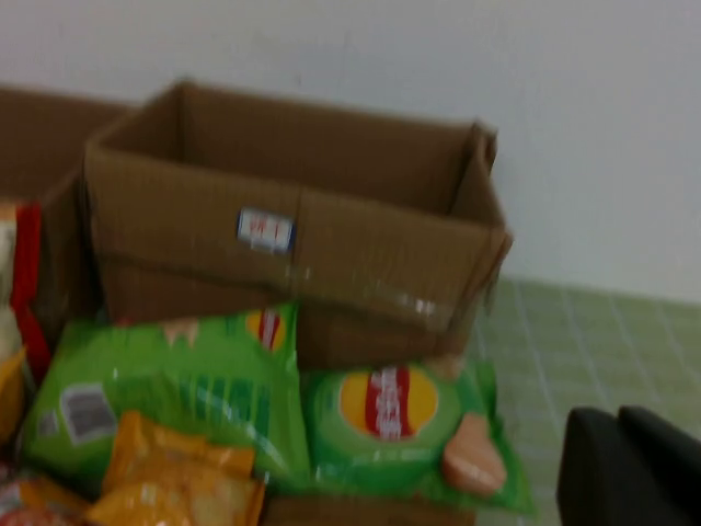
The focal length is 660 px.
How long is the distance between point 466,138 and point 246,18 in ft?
0.720

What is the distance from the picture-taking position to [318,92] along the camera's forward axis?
2.004 ft

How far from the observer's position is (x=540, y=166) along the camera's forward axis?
0.637 meters

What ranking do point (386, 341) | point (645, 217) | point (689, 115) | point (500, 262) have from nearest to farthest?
point (500, 262) → point (386, 341) → point (689, 115) → point (645, 217)

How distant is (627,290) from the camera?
28.00 inches

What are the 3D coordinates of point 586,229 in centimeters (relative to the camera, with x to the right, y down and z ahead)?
(24.5, -5.2, 67.3)

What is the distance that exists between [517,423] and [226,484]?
0.854 feet

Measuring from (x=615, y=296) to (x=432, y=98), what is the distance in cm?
29.2

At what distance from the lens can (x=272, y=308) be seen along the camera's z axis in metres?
0.466

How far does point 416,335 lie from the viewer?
1.561 feet

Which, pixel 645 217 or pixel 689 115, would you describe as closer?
pixel 689 115

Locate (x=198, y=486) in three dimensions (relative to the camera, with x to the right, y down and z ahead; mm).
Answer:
(-78, 109, 352)

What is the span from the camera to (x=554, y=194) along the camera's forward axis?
0.653 m

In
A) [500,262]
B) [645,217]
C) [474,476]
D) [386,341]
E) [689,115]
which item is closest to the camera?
[474,476]

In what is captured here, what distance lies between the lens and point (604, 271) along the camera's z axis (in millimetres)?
700

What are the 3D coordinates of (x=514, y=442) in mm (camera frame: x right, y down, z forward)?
(130, 124, 509)

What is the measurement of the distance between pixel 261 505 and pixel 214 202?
0.632 ft

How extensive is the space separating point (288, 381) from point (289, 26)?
32.6 cm

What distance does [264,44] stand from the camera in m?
0.592

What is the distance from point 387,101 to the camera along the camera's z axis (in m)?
0.612

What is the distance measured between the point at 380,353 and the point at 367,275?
0.078 meters

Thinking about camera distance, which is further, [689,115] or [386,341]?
[689,115]

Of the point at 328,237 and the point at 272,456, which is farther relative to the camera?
the point at 328,237
